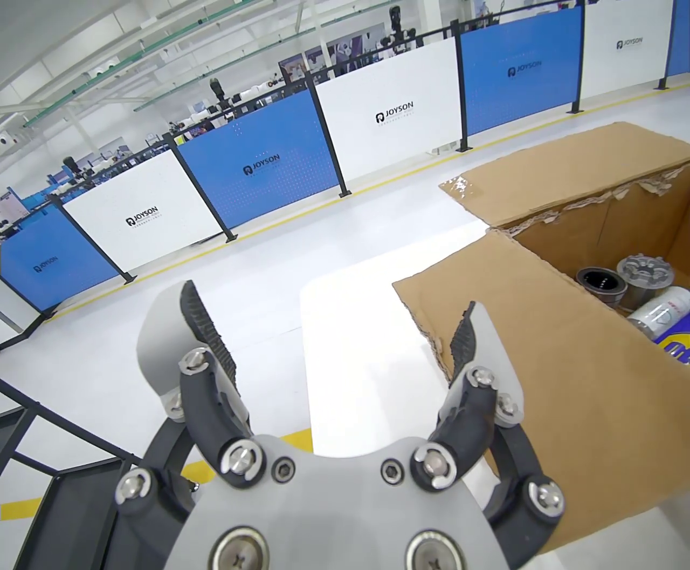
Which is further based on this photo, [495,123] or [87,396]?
[495,123]

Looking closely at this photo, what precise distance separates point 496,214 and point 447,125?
2.95 m

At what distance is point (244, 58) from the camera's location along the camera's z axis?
18.636ft

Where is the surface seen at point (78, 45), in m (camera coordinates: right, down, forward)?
(-6.078, -5.823, 5.217)

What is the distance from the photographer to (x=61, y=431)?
1.40 m

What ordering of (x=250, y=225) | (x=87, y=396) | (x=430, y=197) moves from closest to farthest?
(x=87, y=396)
(x=430, y=197)
(x=250, y=225)

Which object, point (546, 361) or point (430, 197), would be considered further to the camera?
point (430, 197)

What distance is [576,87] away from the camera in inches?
96.91

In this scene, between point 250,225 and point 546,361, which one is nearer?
point 546,361

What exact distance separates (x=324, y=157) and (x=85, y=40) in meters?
7.83

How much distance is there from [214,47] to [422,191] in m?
6.82

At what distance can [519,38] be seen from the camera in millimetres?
2145

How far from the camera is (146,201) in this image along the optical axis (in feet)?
8.21

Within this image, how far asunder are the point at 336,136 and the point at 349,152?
20.3 cm

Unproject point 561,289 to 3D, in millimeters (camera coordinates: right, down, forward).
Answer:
(140, -1, 152)

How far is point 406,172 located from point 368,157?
0.44m

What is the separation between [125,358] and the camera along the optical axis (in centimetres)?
178.5

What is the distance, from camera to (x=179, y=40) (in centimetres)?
544.2

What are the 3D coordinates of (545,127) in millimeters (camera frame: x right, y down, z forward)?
(2205, -1693, 2518)

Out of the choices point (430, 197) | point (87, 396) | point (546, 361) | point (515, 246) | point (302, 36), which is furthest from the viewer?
point (302, 36)

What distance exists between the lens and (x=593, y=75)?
7.886 ft

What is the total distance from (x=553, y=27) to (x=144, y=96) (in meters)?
7.77

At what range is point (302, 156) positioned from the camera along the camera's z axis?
8.376ft
